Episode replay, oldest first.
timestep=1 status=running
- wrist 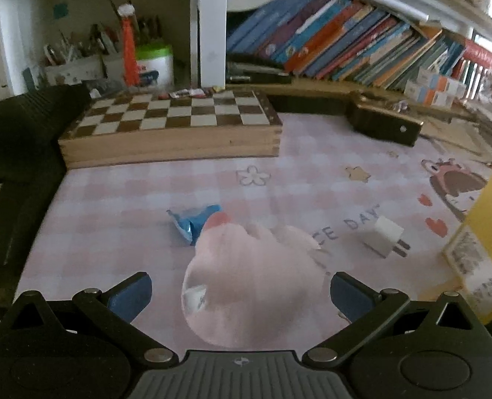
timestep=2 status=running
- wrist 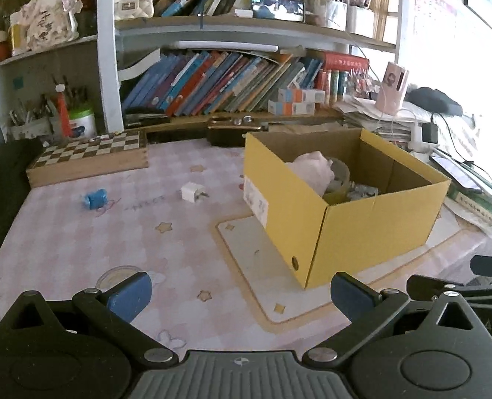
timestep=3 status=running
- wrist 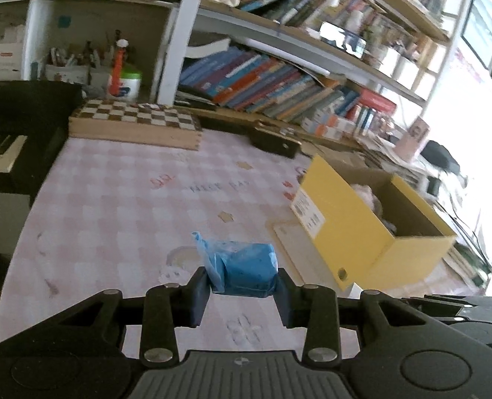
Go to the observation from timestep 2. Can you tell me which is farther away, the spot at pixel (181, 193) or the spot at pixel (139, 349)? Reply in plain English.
The spot at pixel (181, 193), I'd say.
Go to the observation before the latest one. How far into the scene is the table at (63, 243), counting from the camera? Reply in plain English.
The camera is 34.9 centimeters from the table at (63, 243).
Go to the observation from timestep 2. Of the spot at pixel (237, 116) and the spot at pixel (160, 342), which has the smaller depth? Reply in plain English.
Pretty sure it's the spot at pixel (160, 342).
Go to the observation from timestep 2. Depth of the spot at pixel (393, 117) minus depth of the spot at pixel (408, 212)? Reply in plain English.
Around 42.3 centimeters, I think.
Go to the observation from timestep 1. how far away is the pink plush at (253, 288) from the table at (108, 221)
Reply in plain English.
18.4 centimeters
